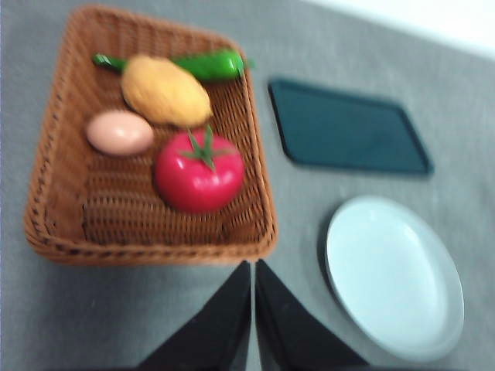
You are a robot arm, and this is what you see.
Operator: To put a marker next to the tomato near x=199, y=166 on the side farthest from the egg near x=117, y=133, should it go on the right or left of the tomato near x=199, y=166 in the photo?
Robot: Right
Operator: Suppose the gripper grabbed at its current spot and missed the egg near x=117, y=133; from the camera's view, was the egg near x=117, y=133 to the right or left of the miss?
Robot: Left
